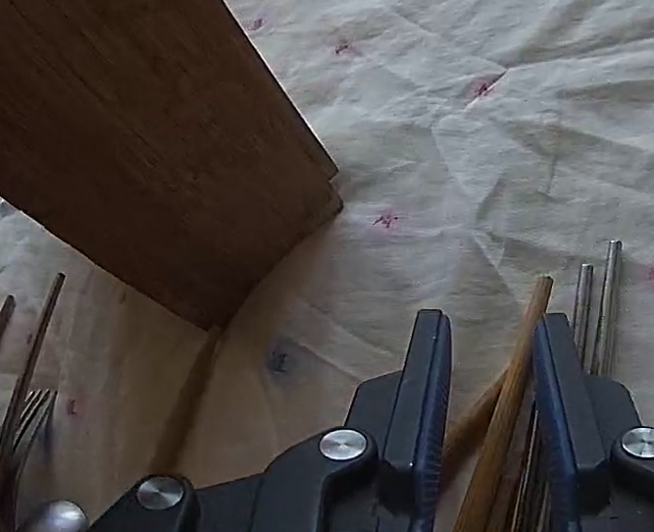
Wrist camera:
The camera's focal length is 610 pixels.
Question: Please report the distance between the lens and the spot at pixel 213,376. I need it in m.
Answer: 0.172 m

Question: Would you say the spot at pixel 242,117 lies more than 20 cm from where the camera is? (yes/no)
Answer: no

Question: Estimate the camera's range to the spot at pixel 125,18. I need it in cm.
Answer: 11.2 cm

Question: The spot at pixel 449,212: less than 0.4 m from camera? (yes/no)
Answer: yes

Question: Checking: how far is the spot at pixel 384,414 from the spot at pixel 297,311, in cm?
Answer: 7.8 cm

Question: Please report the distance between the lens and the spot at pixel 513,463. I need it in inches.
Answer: 4.7 in

